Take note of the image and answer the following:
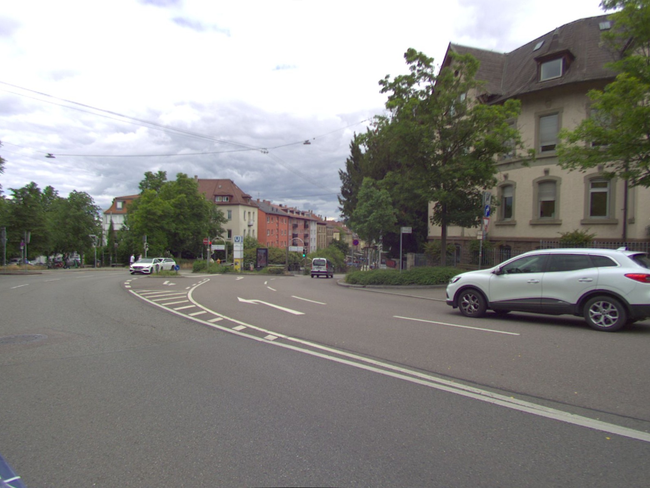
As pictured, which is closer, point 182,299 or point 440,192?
point 182,299

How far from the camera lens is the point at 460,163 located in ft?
71.3

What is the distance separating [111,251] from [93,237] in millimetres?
19782

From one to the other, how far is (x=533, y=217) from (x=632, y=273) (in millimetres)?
17045

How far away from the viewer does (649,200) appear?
1974 centimetres

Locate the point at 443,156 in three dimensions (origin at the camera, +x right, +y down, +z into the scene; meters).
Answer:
(6.17, -4.42, 21.63)

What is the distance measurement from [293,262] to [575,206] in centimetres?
2920

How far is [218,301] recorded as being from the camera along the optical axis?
13.6m

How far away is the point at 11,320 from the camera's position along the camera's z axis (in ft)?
29.0

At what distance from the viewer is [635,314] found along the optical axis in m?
7.74

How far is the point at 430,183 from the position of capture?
1999cm

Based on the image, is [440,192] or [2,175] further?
[2,175]

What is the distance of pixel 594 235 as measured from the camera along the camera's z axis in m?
22.0

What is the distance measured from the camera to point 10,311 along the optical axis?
409 inches

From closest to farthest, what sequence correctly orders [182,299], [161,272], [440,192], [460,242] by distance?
[182,299]
[440,192]
[460,242]
[161,272]

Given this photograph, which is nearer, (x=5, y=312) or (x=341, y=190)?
(x=5, y=312)

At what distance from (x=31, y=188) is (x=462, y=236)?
43111 millimetres

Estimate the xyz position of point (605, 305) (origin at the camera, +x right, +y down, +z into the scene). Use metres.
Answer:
(5.28, 1.12, 8.00)

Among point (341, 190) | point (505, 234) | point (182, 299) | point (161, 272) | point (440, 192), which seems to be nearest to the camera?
point (182, 299)

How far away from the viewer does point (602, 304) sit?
26.5ft

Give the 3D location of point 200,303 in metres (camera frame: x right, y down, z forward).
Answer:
(-4.09, 1.89, 13.02)

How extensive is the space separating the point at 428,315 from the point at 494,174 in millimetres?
11374

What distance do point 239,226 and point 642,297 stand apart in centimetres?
7287
